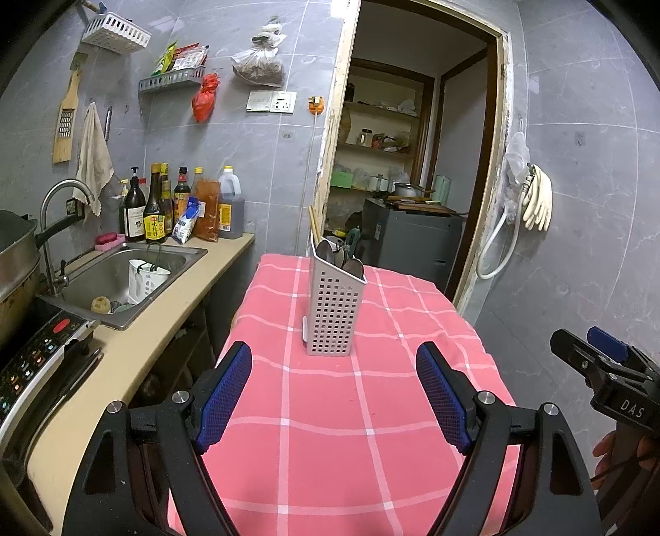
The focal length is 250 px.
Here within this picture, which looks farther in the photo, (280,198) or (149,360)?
(280,198)

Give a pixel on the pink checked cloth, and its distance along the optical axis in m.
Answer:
[330, 412], 0.281 m

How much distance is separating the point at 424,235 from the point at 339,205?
1017 mm

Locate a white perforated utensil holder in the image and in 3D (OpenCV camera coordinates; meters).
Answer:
[334,313], at (0.003, 0.048, 0.348)

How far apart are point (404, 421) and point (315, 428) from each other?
11.5cm

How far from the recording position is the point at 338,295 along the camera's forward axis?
0.335 metres

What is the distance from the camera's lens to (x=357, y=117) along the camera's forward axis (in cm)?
184.7

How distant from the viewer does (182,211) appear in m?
0.777

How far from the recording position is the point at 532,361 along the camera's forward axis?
668 mm

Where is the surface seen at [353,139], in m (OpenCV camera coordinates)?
(0.187, -1.185, 1.923)

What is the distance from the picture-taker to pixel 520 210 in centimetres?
72.1

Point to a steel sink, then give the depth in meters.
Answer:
(123, 271), 0.600 meters

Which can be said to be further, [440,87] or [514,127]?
[440,87]

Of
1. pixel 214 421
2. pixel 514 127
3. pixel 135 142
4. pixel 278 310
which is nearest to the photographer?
pixel 214 421

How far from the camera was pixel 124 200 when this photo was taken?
613mm

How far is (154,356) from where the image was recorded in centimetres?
29.8

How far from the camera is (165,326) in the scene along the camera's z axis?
0.353 meters

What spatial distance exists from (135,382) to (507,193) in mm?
1227

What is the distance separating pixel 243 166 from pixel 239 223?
8.16 inches

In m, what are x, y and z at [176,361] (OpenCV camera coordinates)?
(-0.515, 0.277, 0.692)
